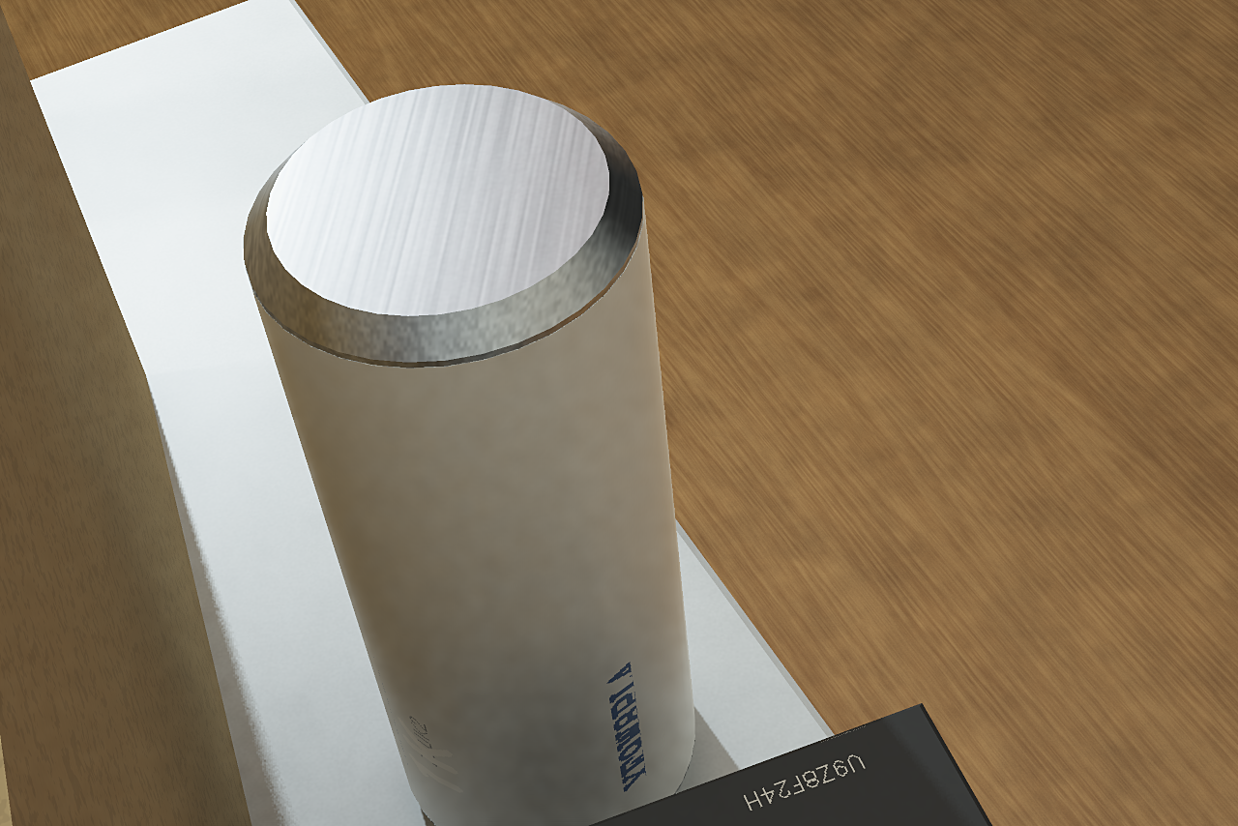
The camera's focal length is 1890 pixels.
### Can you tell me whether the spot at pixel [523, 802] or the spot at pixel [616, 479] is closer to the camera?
The spot at pixel [616, 479].

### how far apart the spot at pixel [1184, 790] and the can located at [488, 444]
Approximately 1103 mm.

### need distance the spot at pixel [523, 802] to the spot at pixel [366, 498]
Approximately 76 mm.

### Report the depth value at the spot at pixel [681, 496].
Approximately 1450 mm.

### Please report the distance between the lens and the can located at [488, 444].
Approximately 244 mm.

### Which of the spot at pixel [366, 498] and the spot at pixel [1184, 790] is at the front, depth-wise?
The spot at pixel [366, 498].

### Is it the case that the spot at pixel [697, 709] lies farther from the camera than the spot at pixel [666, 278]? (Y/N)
N.

